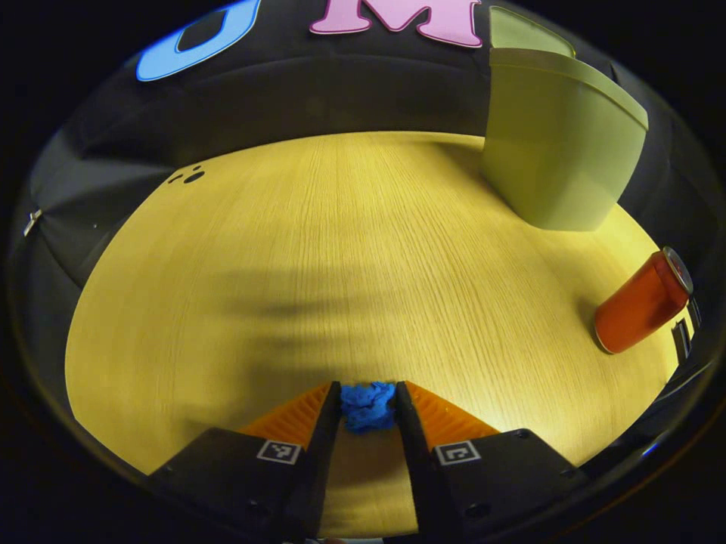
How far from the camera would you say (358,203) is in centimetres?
27.3

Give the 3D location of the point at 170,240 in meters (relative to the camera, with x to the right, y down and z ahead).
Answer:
(-0.261, -0.050, 0.249)

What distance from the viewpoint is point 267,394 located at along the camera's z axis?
0.14 m

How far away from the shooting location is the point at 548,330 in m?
0.15

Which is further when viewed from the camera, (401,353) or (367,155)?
(367,155)

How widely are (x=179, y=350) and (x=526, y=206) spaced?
1.324 ft

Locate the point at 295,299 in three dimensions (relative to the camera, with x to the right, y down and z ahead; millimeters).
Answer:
(-54, 25, 187)

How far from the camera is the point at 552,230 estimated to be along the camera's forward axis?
236mm

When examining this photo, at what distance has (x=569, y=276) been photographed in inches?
7.50

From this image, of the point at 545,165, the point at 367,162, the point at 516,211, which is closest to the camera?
the point at 545,165

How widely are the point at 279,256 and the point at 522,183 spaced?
0.969 feet

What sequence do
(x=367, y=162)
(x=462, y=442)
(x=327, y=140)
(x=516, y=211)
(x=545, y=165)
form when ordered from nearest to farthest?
(x=462, y=442) → (x=545, y=165) → (x=516, y=211) → (x=367, y=162) → (x=327, y=140)

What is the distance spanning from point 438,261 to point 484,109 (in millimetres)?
496

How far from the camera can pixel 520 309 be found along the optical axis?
0.563 ft

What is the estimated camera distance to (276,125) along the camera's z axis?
412mm

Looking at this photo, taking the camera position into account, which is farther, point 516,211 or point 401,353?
point 516,211

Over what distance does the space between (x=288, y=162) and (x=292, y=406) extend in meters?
0.41

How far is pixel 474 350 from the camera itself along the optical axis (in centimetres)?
15.2

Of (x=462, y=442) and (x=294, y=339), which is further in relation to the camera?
(x=294, y=339)

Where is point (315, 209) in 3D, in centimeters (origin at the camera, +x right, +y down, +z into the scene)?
(-5.5, -8.2, 26.7)

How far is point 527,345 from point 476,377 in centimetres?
5.5

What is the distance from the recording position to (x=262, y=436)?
0.07m

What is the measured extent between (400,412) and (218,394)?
0.427 ft
